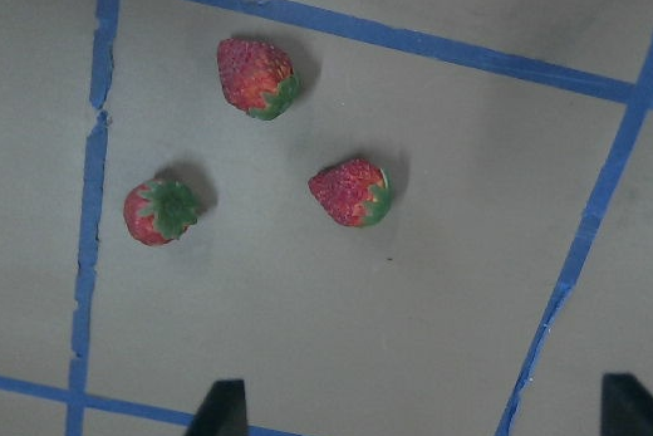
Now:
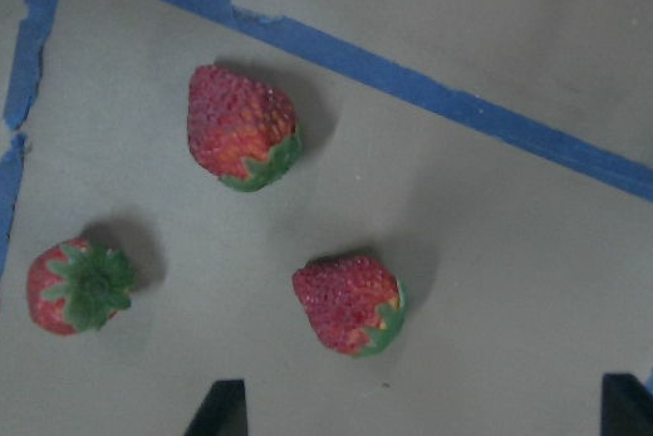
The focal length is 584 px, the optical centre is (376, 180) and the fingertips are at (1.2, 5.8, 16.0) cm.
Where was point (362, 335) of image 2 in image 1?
[362, 208]
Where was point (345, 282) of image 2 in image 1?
[345, 174]
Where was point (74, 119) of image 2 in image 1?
[139, 94]
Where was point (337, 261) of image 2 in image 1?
[338, 165]
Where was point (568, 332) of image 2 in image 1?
[513, 196]
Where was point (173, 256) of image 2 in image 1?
[222, 184]
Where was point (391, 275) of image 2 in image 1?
[376, 168]
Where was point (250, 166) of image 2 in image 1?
[266, 98]
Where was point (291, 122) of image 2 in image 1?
[289, 67]
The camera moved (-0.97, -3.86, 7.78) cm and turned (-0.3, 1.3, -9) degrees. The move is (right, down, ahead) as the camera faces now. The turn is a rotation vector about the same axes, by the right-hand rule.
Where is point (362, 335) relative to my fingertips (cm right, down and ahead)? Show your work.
Same point in image 1: (362, 208)
Lens distortion: small
Without the rotation = (362, 208) rotated by (0.3, -1.3, 9) degrees = (345, 201)
Parallax in y = 201 − 335 = -134 px
Pixels from centre = 201 − 180 = 21 px
Depth = (focal length × move down − pixels from centre × move ahead) ÷ parallax = (584 × (-3.86) − 21 × 7.78) ÷ (-134) = (-2254.24 − 163.38) ÷ (-134) = -2417.62 ÷ (-134) = 18.0 cm
Right of the camera = (x − centre x) × depth ÷ focal length = (362 − 376) × 18.0 ÷ 584 = -0.4 cm
Down from the camera = (y − centre y) × depth ÷ focal length = (335 − 180) × 18.0 ÷ 584 = 4.8 cm
From the fingertips = (right, down, depth) − fingertips = (-0.4, 4.8, 18.0) − (1.2, 5.8, 16.0) = (-1.6, -1.0, 2.0) cm
Would the fingertips close on that exact spot? no
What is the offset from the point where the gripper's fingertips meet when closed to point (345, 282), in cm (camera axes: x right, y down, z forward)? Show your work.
Same point in image 1: (345, 174)
Lens distortion: small
Without the rotation = (345, 174) rotated by (0.3, -1.3, 9) degrees = (333, 165)
Parallax in y = 165 − 282 = -117 px
Pixels from centre = 165 − 180 = -15 px
Depth = (focal length × move down − pixels from centre × move ahead) ÷ parallax = (584 × (-3.86) − (-15) × 7.78) ÷ (-117) = (-2254.24 − (-116.7)) ÷ (-117) = -2137.54 ÷ (-117) = 18.3 cm
Right of the camera = (x − centre x) × depth ÷ focal length = (345 − 376) × 18.3 ÷ 584 = -1.0 cm
Down from the camera = (y − centre y) × depth ÷ focal length = (282 − 180) × 18.3 ÷ 584 = 3.2 cm
From the fingertips = (right, down, depth) − fingertips = (-1.0, 3.2, 18.3) − (1.2, 5.8, 16.0) = (-2.2, -2.6, 2.3) cm
Would the fingertips close on that exact spot? no
